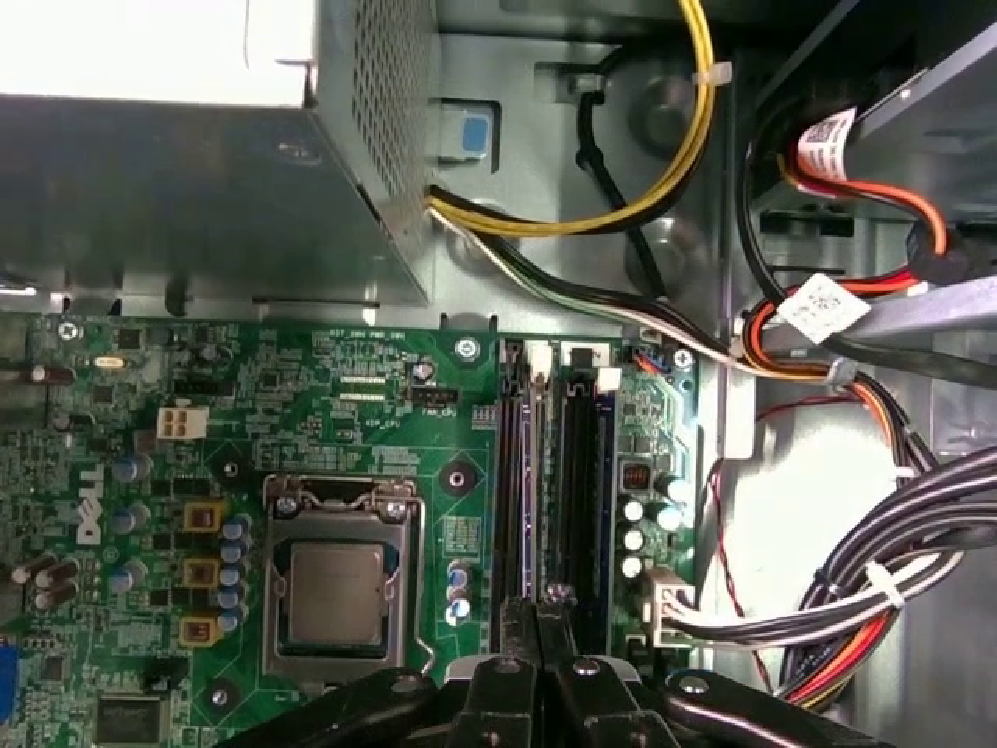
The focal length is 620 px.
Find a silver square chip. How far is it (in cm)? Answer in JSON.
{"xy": [337, 577], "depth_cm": 19.9}
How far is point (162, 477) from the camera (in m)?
0.204
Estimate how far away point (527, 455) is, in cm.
20.0
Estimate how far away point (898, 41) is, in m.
0.140
